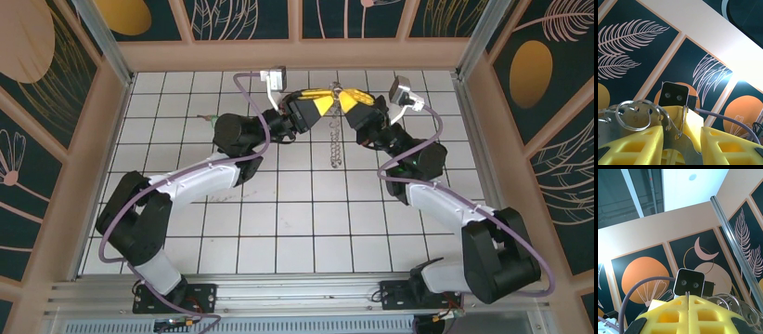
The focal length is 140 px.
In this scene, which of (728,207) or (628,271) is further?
(728,207)

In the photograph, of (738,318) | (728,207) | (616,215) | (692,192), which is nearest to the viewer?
(738,318)

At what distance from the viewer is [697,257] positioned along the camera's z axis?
33.11 inches

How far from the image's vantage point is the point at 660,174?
227.3cm

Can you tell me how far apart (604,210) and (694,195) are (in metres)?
1.92

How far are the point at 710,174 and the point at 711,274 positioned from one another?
1958mm

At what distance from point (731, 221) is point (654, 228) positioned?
1.615ft

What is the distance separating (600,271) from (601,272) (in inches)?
0.46

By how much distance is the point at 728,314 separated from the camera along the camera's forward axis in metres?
0.06

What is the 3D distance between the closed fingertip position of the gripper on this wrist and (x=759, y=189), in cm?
68.0

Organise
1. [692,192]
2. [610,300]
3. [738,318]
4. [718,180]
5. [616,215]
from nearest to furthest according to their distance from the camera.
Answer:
1. [738,318]
2. [610,300]
3. [718,180]
4. [692,192]
5. [616,215]

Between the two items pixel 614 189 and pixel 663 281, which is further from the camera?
pixel 614 189

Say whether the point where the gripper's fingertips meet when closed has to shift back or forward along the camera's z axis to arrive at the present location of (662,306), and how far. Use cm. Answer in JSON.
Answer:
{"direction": "back", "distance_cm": 1.8}

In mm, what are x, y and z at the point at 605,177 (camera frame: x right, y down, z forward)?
(-1332, -1309, 2453)

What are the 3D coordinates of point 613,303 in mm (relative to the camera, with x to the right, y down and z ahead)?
(-356, 275, 726)

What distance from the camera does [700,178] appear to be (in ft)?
7.28

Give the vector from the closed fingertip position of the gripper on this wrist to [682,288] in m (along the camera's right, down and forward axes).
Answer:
(-0.003, 0.020, 0.111)

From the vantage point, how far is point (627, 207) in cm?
301.5

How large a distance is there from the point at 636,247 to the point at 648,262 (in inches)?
4.66

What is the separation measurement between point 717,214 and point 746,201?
0.25 m

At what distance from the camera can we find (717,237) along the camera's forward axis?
888 mm

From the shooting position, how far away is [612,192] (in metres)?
2.81

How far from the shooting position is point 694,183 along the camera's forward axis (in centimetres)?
229.0

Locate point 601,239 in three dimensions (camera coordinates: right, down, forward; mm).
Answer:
(-465, -72, 813)

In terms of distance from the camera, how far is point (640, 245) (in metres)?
0.82

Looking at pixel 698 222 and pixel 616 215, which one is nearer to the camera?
pixel 698 222

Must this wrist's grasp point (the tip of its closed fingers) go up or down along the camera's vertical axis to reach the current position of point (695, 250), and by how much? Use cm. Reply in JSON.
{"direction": "up", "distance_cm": 4.1}
